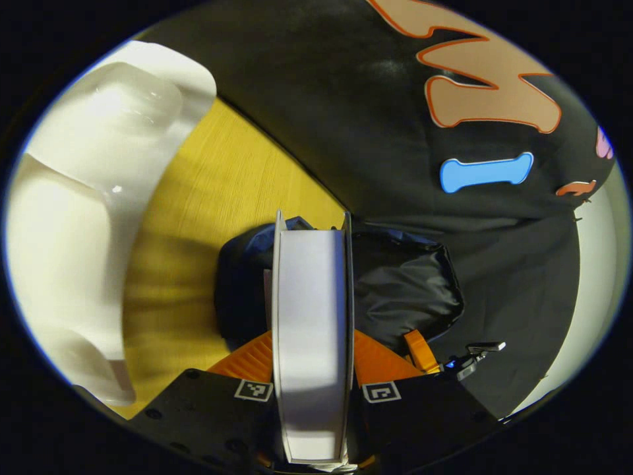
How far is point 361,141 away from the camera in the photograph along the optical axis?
0.37 metres

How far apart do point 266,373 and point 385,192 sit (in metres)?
0.57

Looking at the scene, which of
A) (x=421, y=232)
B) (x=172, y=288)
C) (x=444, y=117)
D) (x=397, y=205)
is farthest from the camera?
(x=421, y=232)

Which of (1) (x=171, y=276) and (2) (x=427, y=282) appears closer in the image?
(1) (x=171, y=276)

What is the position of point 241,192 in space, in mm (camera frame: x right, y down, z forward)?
(-127, -85, 332)

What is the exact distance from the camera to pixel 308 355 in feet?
0.30

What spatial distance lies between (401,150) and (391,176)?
0.11 meters

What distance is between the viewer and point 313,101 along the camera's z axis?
11.04 inches

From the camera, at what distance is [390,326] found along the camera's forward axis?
281 mm

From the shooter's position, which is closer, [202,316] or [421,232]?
[202,316]

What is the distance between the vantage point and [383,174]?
478 mm

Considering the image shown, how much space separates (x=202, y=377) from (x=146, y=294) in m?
0.18

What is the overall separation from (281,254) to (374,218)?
672 millimetres

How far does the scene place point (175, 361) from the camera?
0.17 m

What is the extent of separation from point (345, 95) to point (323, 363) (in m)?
0.37

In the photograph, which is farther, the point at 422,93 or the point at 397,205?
the point at 397,205

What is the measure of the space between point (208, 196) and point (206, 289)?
0.493 ft

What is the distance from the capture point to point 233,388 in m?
0.06

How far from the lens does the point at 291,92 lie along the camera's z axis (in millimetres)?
263

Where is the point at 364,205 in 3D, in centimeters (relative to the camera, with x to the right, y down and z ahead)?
(15.1, -11.6, 65.1)

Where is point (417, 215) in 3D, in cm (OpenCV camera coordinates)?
(36.1, -9.1, 69.0)

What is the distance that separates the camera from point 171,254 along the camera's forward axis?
21.4 centimetres

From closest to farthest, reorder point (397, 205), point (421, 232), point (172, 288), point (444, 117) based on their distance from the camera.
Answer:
point (172, 288)
point (444, 117)
point (397, 205)
point (421, 232)
